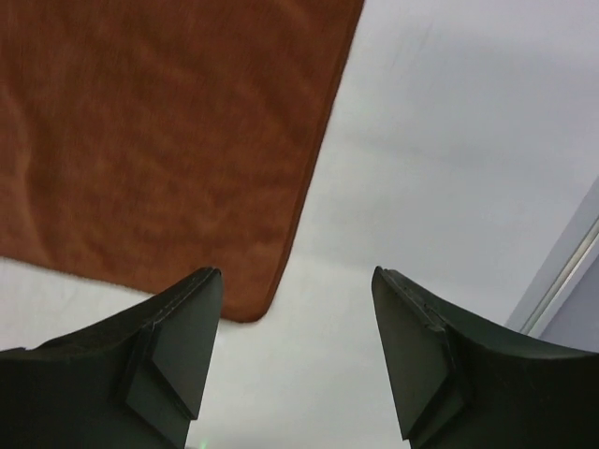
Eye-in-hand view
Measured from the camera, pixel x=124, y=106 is 0.243 m away.
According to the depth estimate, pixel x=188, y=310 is 0.105 m from the camera.
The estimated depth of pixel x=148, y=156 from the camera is 0.257 m.
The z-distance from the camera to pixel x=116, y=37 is 0.225 m.
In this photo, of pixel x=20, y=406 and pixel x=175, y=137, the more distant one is pixel x=175, y=137.
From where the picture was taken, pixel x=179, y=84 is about 0.235 m away.
